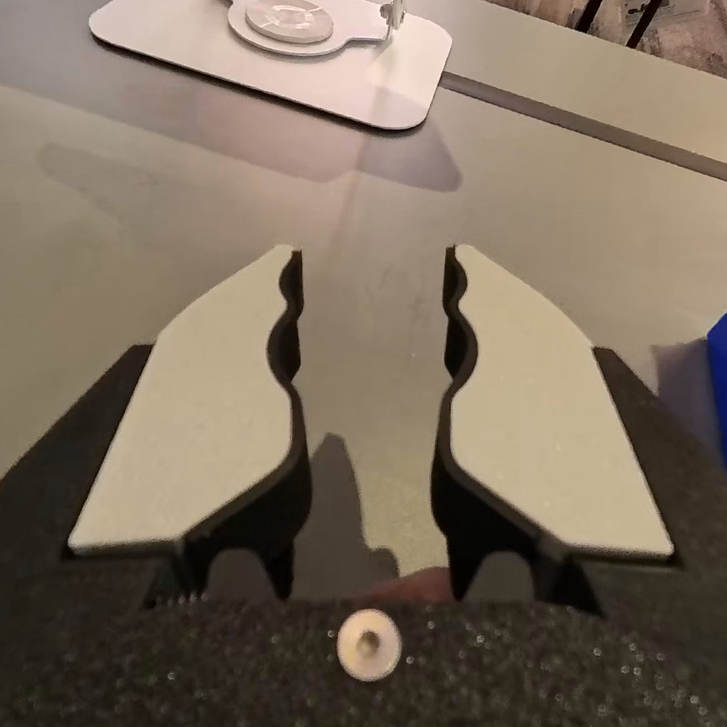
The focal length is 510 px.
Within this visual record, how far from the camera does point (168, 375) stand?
8.7 cm

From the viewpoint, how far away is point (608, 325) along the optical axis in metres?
0.248

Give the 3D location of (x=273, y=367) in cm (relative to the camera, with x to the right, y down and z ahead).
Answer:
(-1.5, 0.0, 9.0)

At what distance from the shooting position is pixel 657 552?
6.4cm

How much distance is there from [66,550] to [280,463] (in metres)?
0.027

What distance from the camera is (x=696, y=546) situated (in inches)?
2.55

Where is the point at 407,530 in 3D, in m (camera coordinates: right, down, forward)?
(0.015, 0.055, 0.184)

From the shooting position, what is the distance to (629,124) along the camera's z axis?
13.99 inches

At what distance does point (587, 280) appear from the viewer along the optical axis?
0.262 meters

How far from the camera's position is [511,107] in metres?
0.342

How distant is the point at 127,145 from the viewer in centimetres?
25.8

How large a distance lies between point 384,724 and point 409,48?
40.6 centimetres

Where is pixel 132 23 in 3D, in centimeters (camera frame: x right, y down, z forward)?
(-15.2, -22.4, 31.2)

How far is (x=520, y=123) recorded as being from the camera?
332 millimetres
